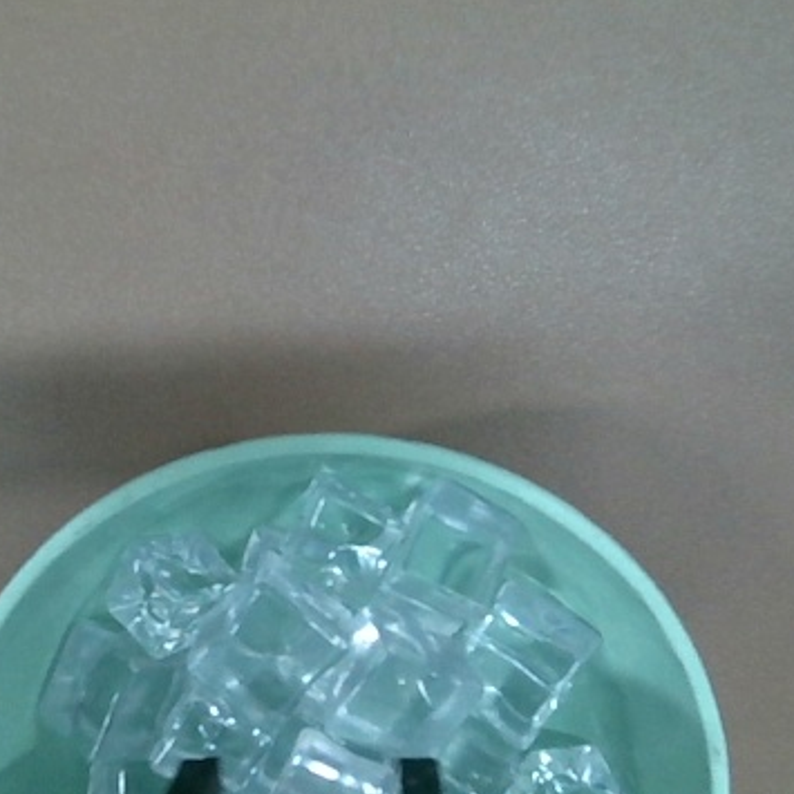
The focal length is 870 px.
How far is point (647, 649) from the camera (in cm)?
15.2
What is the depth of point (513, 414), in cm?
18.7
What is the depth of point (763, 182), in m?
0.177
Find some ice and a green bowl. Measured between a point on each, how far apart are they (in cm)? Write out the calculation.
Ice: pixel (168, 582), depth ≈ 16.4 cm
Green bowl: pixel (10, 783), depth ≈ 16.1 cm
Difference across the image ≈ 4.8 cm
Depth difference = 16.4 - 16.1 = 0.3 cm
Distance = √(difference across the image² + depth difference²) = √(4.8² + 0.3²) = 4.8 cm
